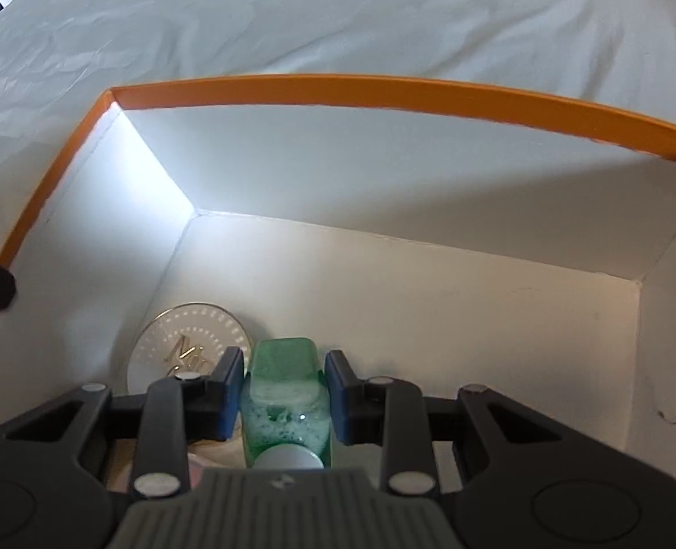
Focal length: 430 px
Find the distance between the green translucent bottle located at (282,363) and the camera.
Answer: around 0.133m
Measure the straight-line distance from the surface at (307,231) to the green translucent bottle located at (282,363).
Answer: around 0.141m
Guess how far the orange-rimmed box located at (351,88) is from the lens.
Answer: around 0.158m
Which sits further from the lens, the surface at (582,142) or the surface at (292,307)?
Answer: the surface at (292,307)
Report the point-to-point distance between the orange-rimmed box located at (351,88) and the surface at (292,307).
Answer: around 0.129m
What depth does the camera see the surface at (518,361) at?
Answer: around 0.207m
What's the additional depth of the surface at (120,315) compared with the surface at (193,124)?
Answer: around 0.035m
